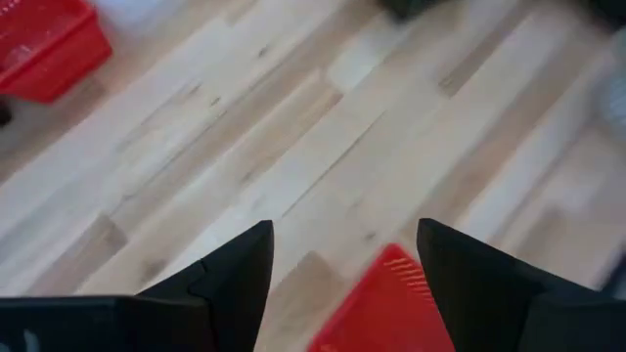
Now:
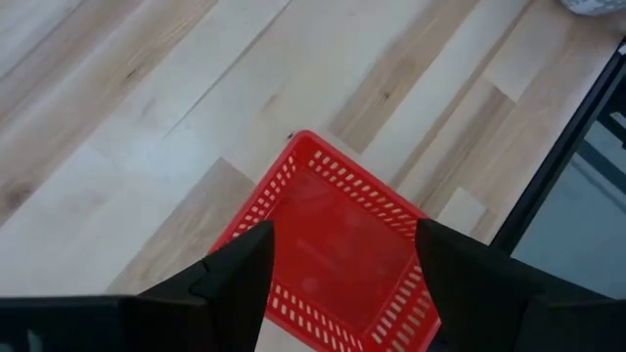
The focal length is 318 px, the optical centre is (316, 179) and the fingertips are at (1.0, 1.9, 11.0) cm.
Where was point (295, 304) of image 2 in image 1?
out of view
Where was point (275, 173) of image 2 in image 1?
[367, 277]
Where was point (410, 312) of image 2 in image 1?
out of view
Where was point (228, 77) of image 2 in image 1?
[322, 183]
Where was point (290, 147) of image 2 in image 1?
[380, 257]
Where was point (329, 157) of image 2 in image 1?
[410, 266]
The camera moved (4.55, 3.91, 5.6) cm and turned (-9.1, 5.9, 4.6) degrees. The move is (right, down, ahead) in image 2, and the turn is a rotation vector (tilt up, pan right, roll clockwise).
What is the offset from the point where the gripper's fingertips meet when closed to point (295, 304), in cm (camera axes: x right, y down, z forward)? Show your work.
In image 1: out of view, so can't triangulate
Depth ≈ 23.4 cm
Right of the camera = (x - centre x) * depth / focal length = (295 - 316) * 23.4 / 318 = -1.5 cm
Down from the camera = (y - centre y) * depth / focal length = (304 - 179) * 23.4 / 318 = 9.2 cm
From the fingertips = (right, down, depth) - fingertips = (-1.5, 9.2, 23.4) - (1.0, 1.9, 11.0) = (-2.5, 7.3, 12.4) cm
Between the fingers? no
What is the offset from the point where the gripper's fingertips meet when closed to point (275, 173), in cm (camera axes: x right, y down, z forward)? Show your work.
In image 1: (367, 277)
Lens distortion: small
Without the rotation = (367, 277) rotated by (9.1, -5.9, -4.6) degrees = (338, 220)
Parallax in x = 338 - 275 = 63 px
Pixels from centre = 338 - 316 = 22 px
Depth = (focal length * move right - pixels from centre * move ahead) / parallax = (318 * 4.55 - 22 * 5.6) / 63 = (1446.9 - 123.2) / 63 = 1323.7 / 63 = 21.0 cm
Right of the camera = (x - centre x) * depth / focal length = (275 - 316) * 21.0 / 318 = -2.7 cm
Down from the camera = (y - centre y) * depth / focal length = (173 - 179) * 21.0 / 318 = -0.4 cm
From the fingertips = (right, down, depth) - fingertips = (-2.7, -0.4, 21.0) - (1.0, 1.9, 11.0) = (-3.7, -2.3, 10.0) cm
Between the fingers? no
